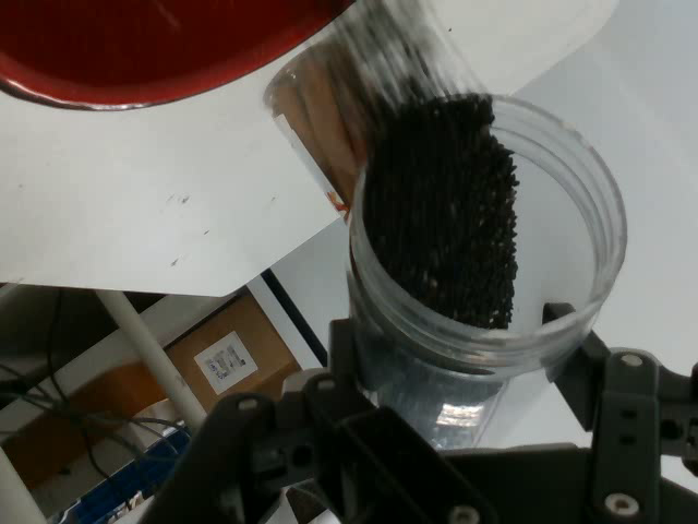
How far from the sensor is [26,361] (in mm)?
1491

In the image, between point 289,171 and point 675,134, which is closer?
point 289,171

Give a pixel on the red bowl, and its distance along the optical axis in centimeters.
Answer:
(153,49), 20.0 centimeters

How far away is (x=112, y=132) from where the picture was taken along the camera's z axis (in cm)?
32.9

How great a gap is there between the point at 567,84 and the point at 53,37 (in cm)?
102.3

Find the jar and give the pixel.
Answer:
(480,273)

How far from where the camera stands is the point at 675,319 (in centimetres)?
106.3

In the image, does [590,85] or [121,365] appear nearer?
[590,85]

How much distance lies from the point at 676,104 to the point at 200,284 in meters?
0.793

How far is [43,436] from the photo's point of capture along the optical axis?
1305 millimetres

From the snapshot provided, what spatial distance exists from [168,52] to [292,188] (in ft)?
1.330

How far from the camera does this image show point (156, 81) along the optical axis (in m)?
0.200

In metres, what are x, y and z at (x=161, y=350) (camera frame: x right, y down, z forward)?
(-0.344, 0.164, 1.213)

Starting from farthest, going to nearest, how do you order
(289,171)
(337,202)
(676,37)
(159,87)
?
(676,37)
(289,171)
(337,202)
(159,87)

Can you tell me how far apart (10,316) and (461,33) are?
45.04 inches

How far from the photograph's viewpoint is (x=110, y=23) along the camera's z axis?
0.190 metres

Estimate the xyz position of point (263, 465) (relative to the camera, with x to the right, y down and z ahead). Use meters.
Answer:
(-0.018, 0.042, 0.137)

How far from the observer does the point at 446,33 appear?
1.628ft

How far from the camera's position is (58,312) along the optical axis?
4.374 feet
